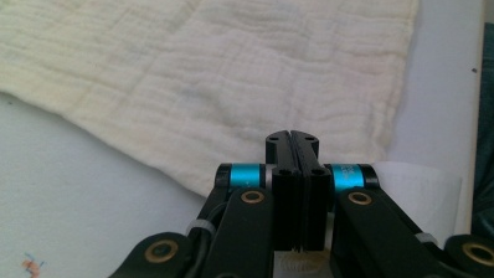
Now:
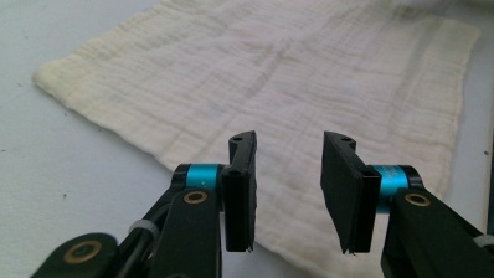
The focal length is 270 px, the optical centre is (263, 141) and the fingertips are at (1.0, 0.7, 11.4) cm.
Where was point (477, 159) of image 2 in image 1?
[461, 78]
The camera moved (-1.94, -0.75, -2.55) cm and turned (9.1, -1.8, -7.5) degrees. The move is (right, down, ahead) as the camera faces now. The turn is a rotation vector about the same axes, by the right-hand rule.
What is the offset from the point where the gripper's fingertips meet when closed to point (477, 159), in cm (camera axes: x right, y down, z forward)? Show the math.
In image 1: (461, 78)
Lens distortion: small
Corrected for the turn = (461, 78) rotated by (-9.1, 1.8, 7.5) degrees = (475, 148)
Disparity in y = 148 − 159 = -11 px
Pixels from centre = 148 − 141 = 7 px
Depth = (focal length × move down − pixels from centre × move ahead) / disparity = (270 × (-0.75) − 7 × (-2.55)) / (-11) = (-202.5 − (-17.85)) / (-11) = -184.65 / (-11) = 16.8 cm
Right of the camera ≈ 13.5 cm
Down from the camera ≈ 1.1 cm
Offset = (right, down, depth) − fingertips = (13.5, 1.1, 16.8) − (1.0, 0.7, 11.4) = (12.5, 0.4, 5.4) cm
Between the fingers? no
